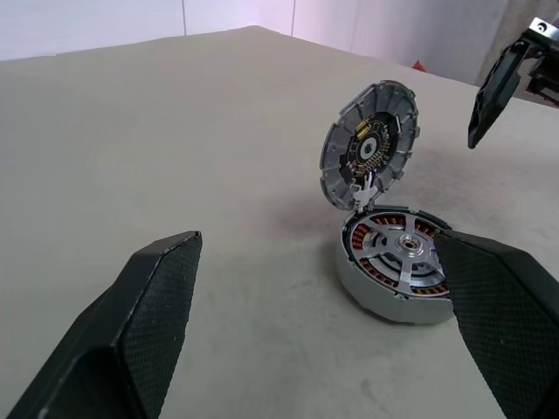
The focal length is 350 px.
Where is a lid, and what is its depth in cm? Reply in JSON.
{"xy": [368, 146], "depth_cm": 23.5}
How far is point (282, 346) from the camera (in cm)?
20.5
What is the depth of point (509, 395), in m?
0.070
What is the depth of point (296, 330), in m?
0.215
